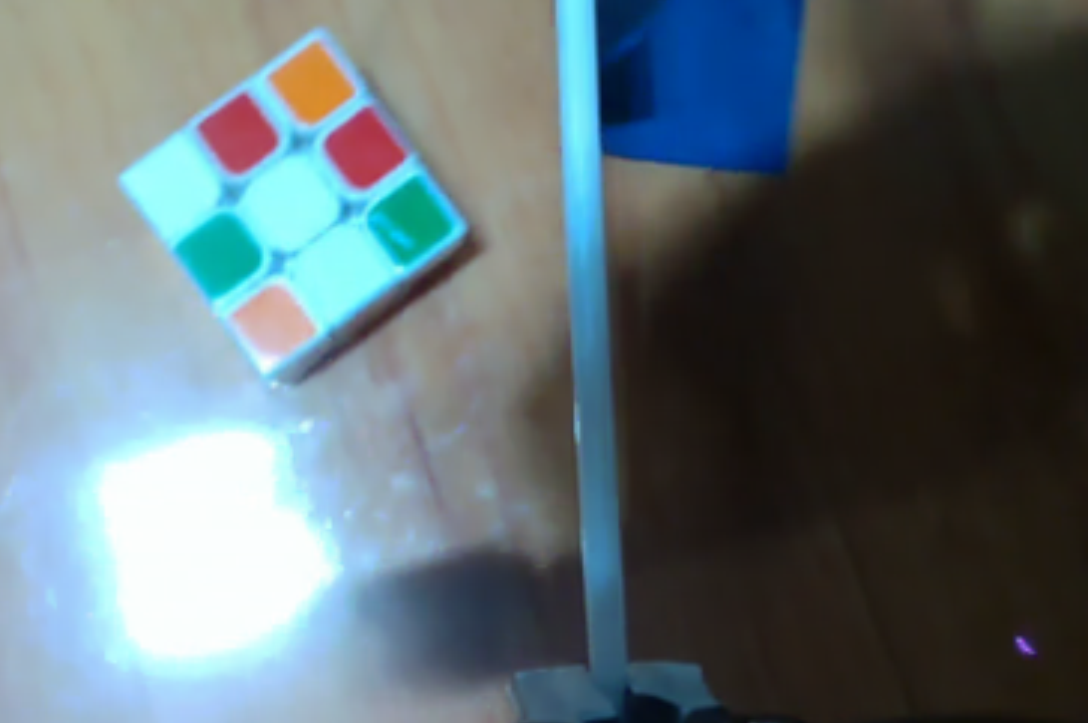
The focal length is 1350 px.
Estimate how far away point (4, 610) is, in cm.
34.5
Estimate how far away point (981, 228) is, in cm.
34.8
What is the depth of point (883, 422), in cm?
34.7
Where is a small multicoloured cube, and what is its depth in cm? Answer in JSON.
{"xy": [285, 192], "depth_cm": 29.1}
